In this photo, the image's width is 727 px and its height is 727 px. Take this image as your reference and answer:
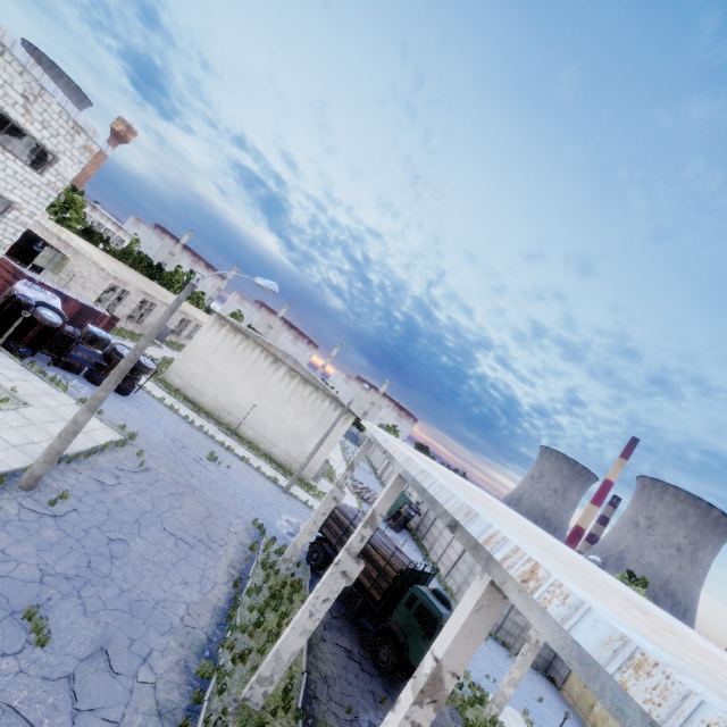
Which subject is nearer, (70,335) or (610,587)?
(610,587)

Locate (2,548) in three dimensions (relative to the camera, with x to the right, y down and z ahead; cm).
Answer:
(-952, 487, 959)

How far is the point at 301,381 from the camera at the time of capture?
1340 inches

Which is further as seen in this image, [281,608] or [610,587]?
[281,608]

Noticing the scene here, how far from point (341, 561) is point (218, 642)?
4962 millimetres

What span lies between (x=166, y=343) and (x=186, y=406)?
23.2 meters

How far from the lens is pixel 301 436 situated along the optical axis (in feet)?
111

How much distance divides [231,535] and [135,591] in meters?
6.56

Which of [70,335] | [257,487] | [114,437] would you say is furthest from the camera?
[257,487]

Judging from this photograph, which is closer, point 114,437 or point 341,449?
point 114,437

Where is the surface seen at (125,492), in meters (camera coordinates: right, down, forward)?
(-9.90, 5.36, 15.12)

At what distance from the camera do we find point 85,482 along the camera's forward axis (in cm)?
1406

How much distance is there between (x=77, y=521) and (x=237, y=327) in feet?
76.4

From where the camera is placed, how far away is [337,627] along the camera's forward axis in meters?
16.4

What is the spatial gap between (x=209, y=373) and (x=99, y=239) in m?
35.2

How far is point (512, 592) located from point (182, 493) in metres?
17.8

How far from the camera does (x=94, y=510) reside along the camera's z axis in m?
13.0

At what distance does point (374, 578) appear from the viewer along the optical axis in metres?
17.4

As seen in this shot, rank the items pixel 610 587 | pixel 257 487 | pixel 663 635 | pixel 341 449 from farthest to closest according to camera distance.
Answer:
pixel 341 449, pixel 257 487, pixel 610 587, pixel 663 635

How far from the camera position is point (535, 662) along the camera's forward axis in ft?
101

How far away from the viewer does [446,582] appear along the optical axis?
35250 millimetres

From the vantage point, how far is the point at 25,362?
1934 centimetres

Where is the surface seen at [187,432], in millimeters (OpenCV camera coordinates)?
(-12553, 4916, 26000)
